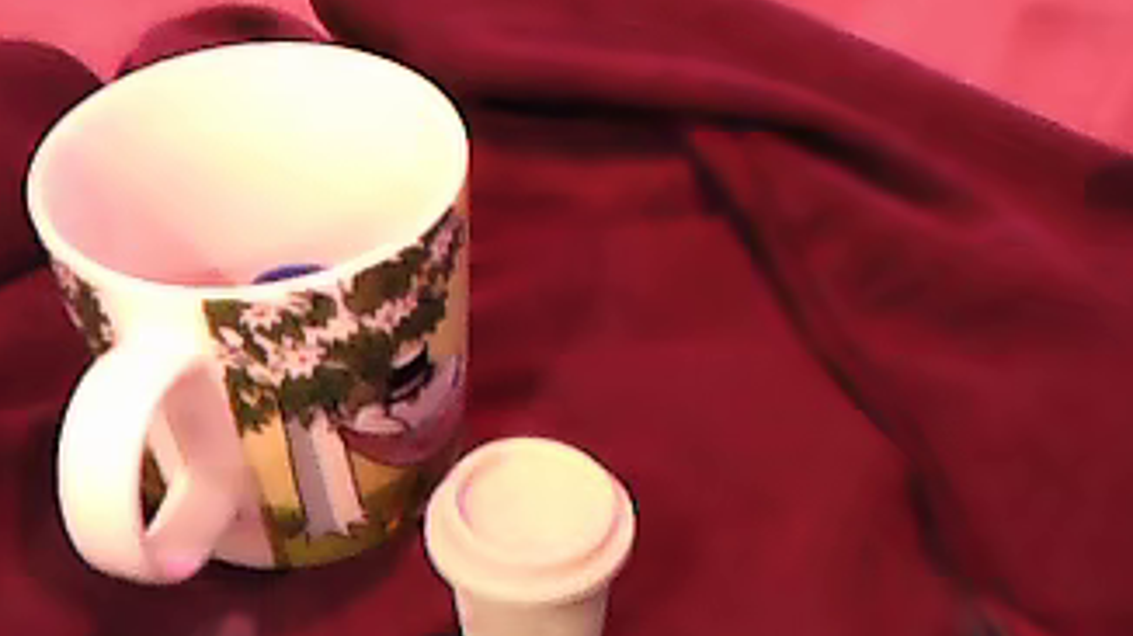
Q: If a divider were set up midway between the cup and the pale beige coffee capsule at (533,526), which compartment would the cup end up in, from the camera's view: right or left?
A: Left.
Q: If the robot must leave behind whichever item appears nearer the top of the photo, which of the cup or the pale beige coffee capsule at (533,526) does it take?
A: The pale beige coffee capsule.
Q: For someone facing the camera, would it be right to tell them the pale beige coffee capsule at (533,526) is on their right compared to the cup?
A: No.
Q: If the gripper ignored the item closer to the image's top edge, which of the pale beige coffee capsule at (533,526) or the cup would it pick?
A: The pale beige coffee capsule.
